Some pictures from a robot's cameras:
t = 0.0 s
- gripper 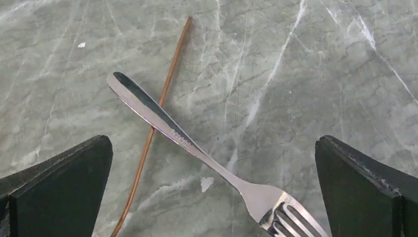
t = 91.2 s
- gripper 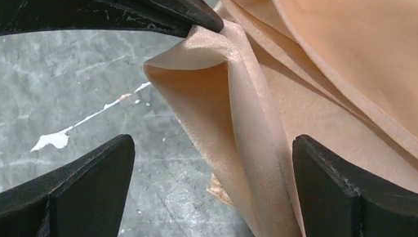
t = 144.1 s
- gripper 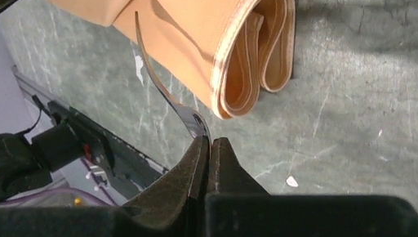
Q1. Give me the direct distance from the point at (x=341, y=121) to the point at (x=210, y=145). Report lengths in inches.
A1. 3.6

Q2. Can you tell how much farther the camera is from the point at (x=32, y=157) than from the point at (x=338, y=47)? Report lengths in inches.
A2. 13.5

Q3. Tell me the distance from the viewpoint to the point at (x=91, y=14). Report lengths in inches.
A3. 11.8

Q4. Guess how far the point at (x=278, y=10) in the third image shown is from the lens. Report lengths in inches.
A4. 6.9

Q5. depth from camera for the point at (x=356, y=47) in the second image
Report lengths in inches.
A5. 7.0

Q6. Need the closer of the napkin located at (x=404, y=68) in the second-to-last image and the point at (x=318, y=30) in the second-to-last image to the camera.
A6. napkin located at (x=404, y=68) in the second-to-last image

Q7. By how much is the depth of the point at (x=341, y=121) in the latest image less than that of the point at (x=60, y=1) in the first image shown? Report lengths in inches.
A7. 3.3

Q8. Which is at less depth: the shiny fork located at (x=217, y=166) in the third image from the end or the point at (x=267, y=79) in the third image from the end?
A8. shiny fork located at (x=217, y=166) in the third image from the end

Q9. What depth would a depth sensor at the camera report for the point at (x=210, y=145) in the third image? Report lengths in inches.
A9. 5.2

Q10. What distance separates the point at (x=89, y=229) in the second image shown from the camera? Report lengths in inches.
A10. 4.2

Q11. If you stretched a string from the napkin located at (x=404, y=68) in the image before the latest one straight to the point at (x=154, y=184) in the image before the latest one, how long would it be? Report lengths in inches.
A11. 5.9

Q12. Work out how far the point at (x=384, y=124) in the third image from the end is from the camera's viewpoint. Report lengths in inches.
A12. 8.8

